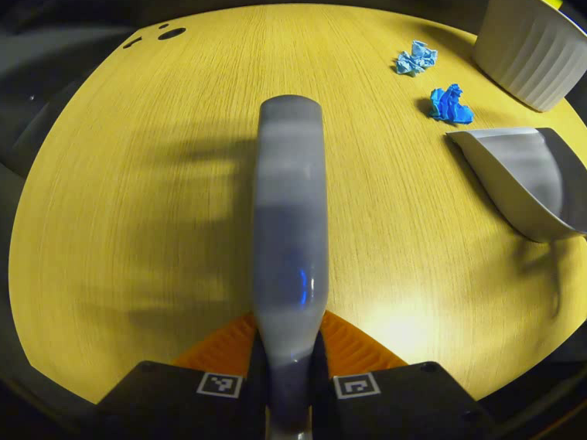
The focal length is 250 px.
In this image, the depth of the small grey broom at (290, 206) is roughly 0.11 m.
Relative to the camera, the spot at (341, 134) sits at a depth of 0.20 m.
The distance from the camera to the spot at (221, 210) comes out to 0.17 m.
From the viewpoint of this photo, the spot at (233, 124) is 0.20 m away.
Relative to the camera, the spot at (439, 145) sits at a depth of 0.19 m.
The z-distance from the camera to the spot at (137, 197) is 0.18 m.
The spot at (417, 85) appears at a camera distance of 0.22 m.
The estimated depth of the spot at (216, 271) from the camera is 0.16 m.
